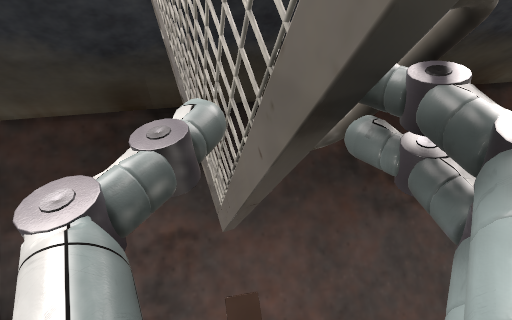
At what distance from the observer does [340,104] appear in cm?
9.1

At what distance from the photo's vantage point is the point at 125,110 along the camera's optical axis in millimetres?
1328

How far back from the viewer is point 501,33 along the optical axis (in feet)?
3.960

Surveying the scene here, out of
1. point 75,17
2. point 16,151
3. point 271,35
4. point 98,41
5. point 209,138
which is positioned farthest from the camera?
point 16,151

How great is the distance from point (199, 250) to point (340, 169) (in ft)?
2.049

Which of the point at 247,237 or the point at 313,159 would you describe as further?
the point at 313,159

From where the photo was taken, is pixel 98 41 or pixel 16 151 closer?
pixel 98 41

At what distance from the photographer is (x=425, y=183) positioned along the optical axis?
0.100 metres

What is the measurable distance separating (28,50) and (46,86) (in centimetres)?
19.3

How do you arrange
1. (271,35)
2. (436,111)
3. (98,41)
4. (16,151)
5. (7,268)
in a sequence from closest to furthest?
1. (436,111)
2. (98,41)
3. (271,35)
4. (7,268)
5. (16,151)

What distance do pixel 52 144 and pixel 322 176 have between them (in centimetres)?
100.0

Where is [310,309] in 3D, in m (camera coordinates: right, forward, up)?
(0.191, 1.233, -0.523)

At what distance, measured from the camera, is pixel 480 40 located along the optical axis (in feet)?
4.040

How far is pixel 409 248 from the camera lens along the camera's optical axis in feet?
4.434

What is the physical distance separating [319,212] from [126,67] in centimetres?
83.7

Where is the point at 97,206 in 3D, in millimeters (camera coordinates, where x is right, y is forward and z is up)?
(-37, 83, -11)

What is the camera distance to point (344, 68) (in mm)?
70

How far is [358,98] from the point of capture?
9.1cm

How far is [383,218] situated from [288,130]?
4.498 feet

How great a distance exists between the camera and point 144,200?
95 millimetres

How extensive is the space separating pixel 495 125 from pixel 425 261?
146.4cm

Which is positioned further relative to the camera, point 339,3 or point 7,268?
point 7,268

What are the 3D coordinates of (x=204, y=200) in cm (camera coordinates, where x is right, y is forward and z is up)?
(-18.7, 128.3, -14.7)
